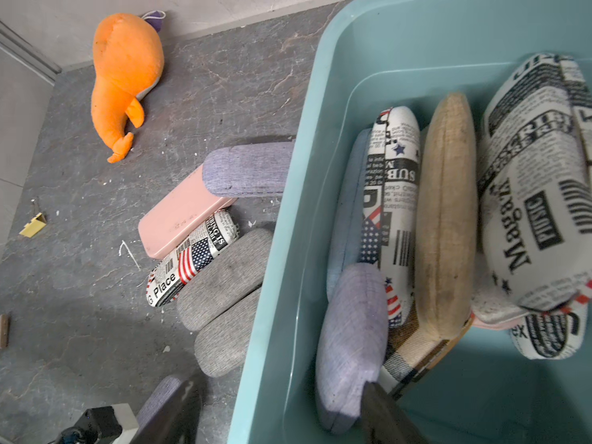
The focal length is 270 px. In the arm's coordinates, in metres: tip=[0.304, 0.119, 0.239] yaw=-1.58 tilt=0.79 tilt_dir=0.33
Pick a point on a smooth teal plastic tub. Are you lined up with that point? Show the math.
Smooth teal plastic tub: pixel (581, 417)
Going straight down, the gripper lands at: (328, 360)
Offset right in the image: about 0.163 m
Offset up in the image: about -0.034 m
Image right, in the arm's axes = (cos(yaw), sin(yaw)) = (cos(-1.58), sin(-1.58)) = (-0.009, -1.000)
Image up, in the arm's axes = (-sin(yaw), cos(yaw)) = (1.000, -0.009)
Move = offset right * image right + offset up * image up = 0.163 * (-0.009, -1.000) + (-0.034) * (1.000, -0.009) = (-0.035, -0.163) m
Target = tip + move = (0.304, 0.119) + (-0.035, -0.163) = (0.269, -0.044) m
Length of the move = sqrt((-0.035)^2 + (-0.163)^2) = 0.167 m
Lined up (within 0.02 m)? 0.167 >= 0.02, so no
